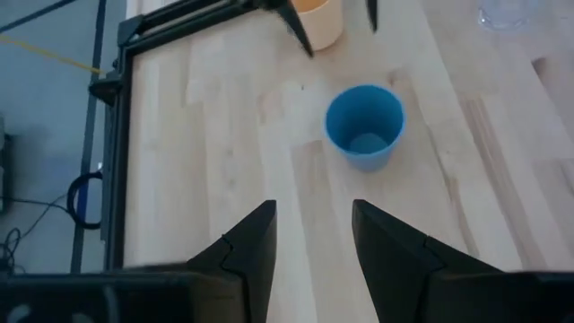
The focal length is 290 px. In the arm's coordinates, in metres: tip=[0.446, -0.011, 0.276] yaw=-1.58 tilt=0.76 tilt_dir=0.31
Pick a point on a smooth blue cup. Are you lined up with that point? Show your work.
Smooth blue cup: at (365, 117)
Going straight down, the gripper lands at: (361, 256)
Offset right in the picture ≈ 0.022 m
Offset up in the picture ≈ 0.161 m
Picture right, in the arm's axes = (cos(yaw), sin(yaw)) = (cos(-1.58), sin(-1.58)) = (-0.009, -1.000)
Picture up, in the arm's axes = (-sin(yaw), cos(yaw)) = (1.000, -0.009)
Move = offset right × picture right + offset up × picture up = 0.022 × (-0.009, -1.000) + 0.161 × (1.000, -0.009) = (0.161, -0.023) m
Target = tip + move = (0.446, -0.011) + (0.161, -0.023) = (0.607, -0.034) m
Length of the move = √(0.161² + (-0.023)²) = 0.163 m
Lined up (within 0.02 m)? 0.163 ≥ 0.02, so no
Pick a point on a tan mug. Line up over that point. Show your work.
Tan mug: at (317, 21)
Going straight down, the gripper lands at: (361, 256)
Offset right in the picture ≈ -0.028 m
Offset up in the picture ≈ 0.306 m
Picture right, in the arm's axes = (cos(yaw), sin(yaw)) = (cos(-1.58), sin(-1.58)) = (-0.009, -1.000)
Picture up, in the arm's axes = (-sin(yaw), cos(yaw)) = (1.000, -0.009)
Move = offset right × picture right + offset up × picture up = -0.028 × (-0.009, -1.000) + 0.306 × (1.000, -0.009) = (0.306, 0.025) m
Target = tip + move = (0.446, -0.011) + (0.306, 0.025) = (0.752, 0.014) m
Length of the move = √(0.306² + 0.025²) = 0.307 m
Lined up already (within 0.02 m)? 0.307 ≥ 0.02, so no
